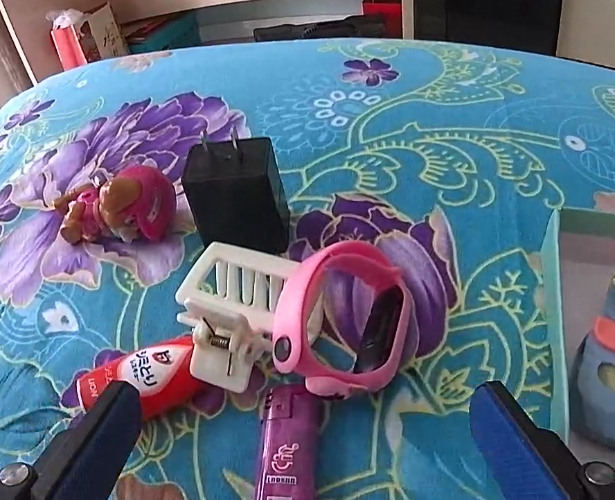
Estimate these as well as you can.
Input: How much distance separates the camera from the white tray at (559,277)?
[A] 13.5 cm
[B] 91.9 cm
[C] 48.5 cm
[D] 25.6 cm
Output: A
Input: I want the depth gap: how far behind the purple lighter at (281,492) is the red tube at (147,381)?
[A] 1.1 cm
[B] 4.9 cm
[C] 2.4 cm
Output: C
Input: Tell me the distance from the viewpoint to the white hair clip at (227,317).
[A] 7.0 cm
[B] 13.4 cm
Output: B
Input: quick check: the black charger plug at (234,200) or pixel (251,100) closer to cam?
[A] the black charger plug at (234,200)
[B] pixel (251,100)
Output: A
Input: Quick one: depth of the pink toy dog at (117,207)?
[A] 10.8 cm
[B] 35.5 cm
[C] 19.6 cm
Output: C
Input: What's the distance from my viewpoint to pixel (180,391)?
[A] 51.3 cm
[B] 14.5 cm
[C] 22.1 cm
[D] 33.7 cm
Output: B
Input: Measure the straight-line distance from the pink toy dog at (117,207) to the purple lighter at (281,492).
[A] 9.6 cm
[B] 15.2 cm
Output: B
